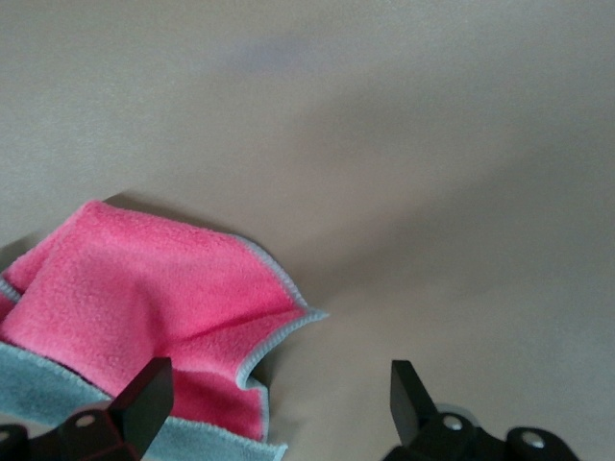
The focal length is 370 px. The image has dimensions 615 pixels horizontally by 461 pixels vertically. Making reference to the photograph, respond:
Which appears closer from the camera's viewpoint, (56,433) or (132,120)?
(56,433)

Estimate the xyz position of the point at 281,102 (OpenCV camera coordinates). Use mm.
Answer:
(-15, -65, 187)

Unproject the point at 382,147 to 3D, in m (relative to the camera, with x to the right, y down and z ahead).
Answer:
(0.039, -0.045, 0.197)

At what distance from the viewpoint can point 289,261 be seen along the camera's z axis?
0.212 meters

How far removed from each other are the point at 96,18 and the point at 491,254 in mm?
240

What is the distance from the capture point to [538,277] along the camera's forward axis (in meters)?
0.224

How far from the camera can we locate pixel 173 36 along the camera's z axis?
0.176 meters

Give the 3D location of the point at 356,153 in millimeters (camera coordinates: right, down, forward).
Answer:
(24, -42, 197)

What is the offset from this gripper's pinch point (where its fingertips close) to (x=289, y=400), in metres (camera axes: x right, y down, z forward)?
(-0.002, 0.049, 0.075)

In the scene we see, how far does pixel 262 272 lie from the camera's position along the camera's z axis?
209mm

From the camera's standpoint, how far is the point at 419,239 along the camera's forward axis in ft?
0.697

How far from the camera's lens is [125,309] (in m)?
0.197

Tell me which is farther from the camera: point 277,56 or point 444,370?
point 444,370

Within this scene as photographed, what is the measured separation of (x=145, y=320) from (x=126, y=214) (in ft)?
0.198

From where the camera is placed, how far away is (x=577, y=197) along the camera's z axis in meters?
0.211

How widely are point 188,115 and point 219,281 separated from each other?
0.090 metres

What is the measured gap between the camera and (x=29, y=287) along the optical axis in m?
0.184

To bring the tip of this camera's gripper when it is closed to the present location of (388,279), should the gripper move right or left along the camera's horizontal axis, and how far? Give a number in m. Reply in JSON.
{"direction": "right", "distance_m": 0.057}

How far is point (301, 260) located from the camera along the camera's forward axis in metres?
0.212

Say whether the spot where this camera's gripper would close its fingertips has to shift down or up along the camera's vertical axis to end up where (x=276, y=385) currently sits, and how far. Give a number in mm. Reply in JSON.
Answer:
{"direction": "down", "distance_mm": 38}

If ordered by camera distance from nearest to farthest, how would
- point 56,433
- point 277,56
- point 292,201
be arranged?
1. point 56,433
2. point 277,56
3. point 292,201

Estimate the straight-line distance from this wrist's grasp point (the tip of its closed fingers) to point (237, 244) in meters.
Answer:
0.070

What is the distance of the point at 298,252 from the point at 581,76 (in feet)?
0.578

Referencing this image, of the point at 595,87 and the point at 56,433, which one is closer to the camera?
the point at 56,433

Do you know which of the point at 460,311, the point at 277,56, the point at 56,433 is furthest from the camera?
the point at 460,311

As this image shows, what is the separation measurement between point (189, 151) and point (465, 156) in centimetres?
14.6

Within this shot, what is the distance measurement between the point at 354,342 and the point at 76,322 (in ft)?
0.501
